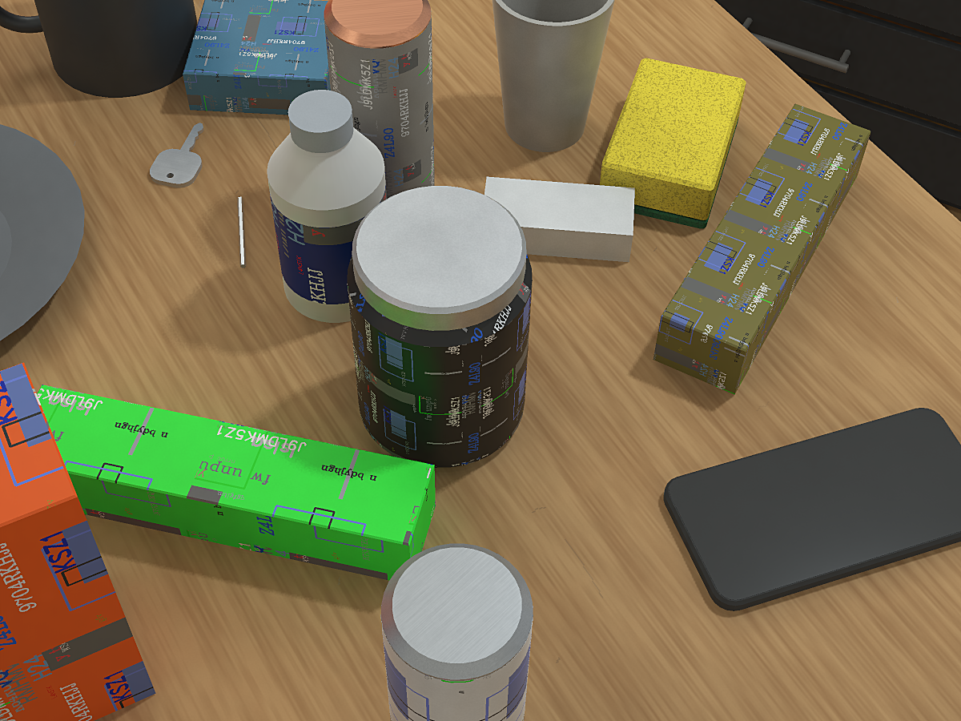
The key at pixel 178,163 — depth?
Somewhere near 0.800 m.

The can at pixel 387,81 — depth?
Somewhere near 0.688 m.

The jar at pixel 440,324 — depth?
Somewhere near 0.590 m.

The phone at pixel 820,508 — depth?
Somewhere near 0.655 m.

The surface at 633,178 — depth?
Somewhere near 0.763 m.

The surface at 492,576 — depth?
Somewhere near 0.488 m.

Is the surface at 15,619 set back farther from the camera than the surface at 536,240? (Y/N)
N

